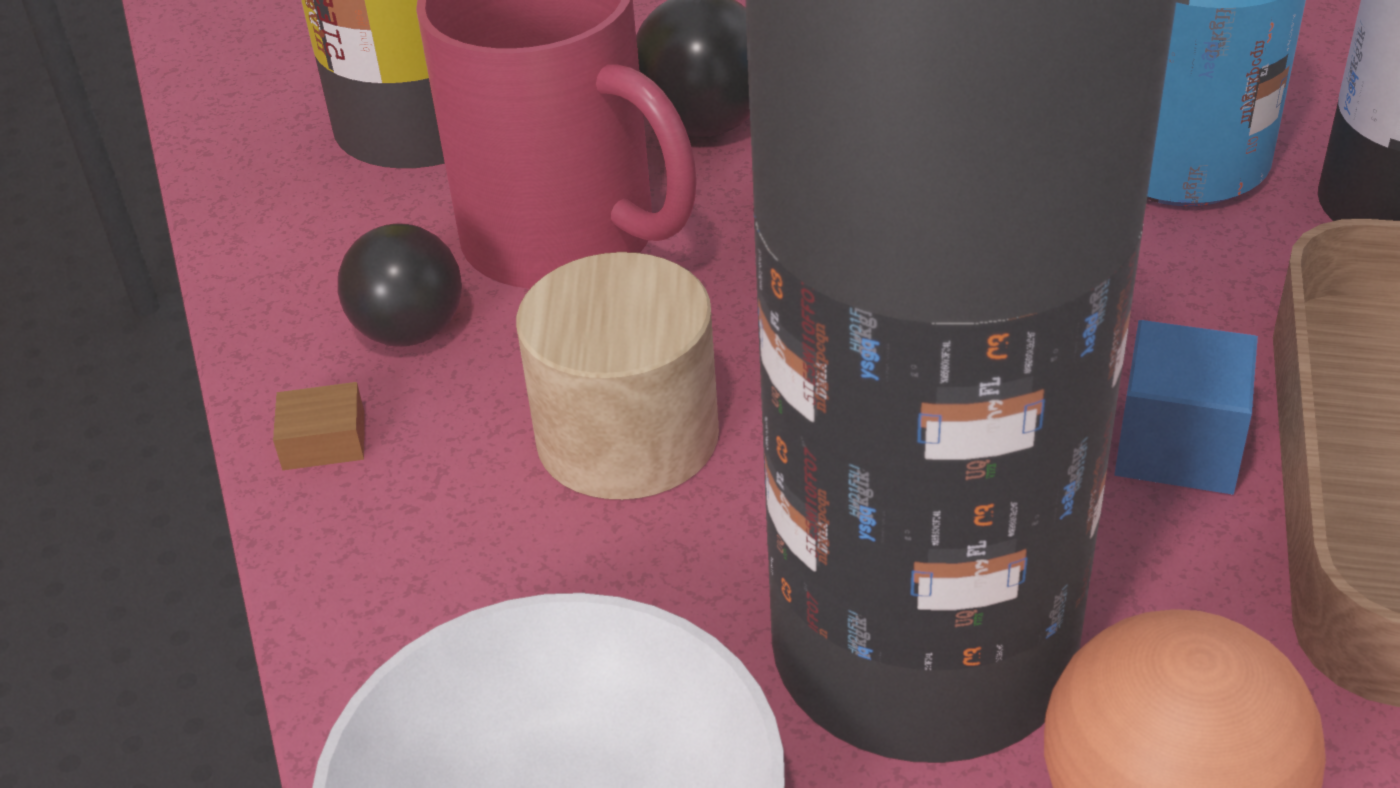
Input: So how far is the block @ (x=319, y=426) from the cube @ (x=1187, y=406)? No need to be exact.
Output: 27 centimeters.
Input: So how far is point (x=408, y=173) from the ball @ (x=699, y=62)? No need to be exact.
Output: 13 centimeters.
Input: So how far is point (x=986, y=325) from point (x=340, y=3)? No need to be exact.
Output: 37 centimeters.
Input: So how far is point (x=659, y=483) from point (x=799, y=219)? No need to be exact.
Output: 19 centimeters.
